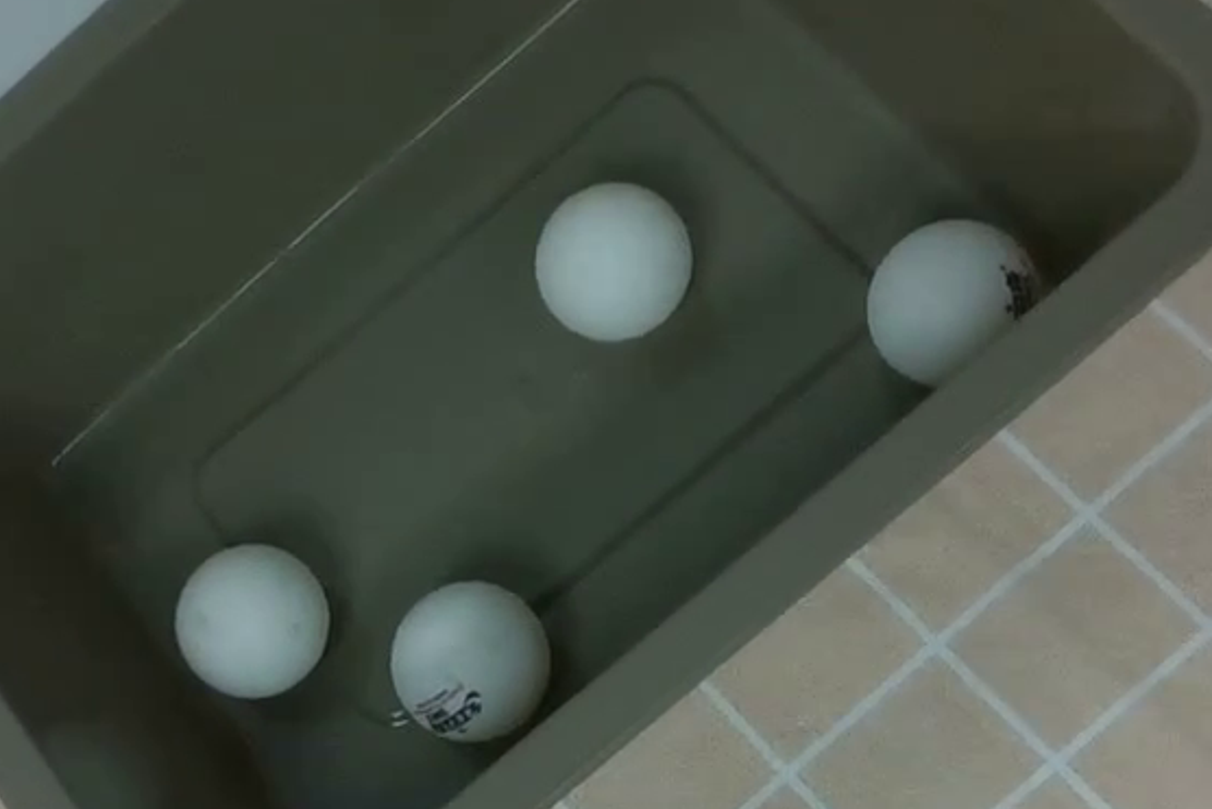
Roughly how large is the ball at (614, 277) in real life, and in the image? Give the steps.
Physical size ≈ 4.0 cm
Edge pixels: (614, 184), (614, 341)
Size in the image = 341 − 184 = 157 px
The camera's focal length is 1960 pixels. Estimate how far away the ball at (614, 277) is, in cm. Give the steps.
Distance = focal length × physical size / size in the image = 1960 × 4.0 / 157 = 49.9 cm
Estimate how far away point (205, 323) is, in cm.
56.4
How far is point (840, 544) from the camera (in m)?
0.403
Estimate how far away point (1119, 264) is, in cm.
40.6
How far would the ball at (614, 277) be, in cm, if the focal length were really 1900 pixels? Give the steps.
Distance = focal length × physical size / size in the image = 1900 × 4.0 / 157 = 48.4 cm
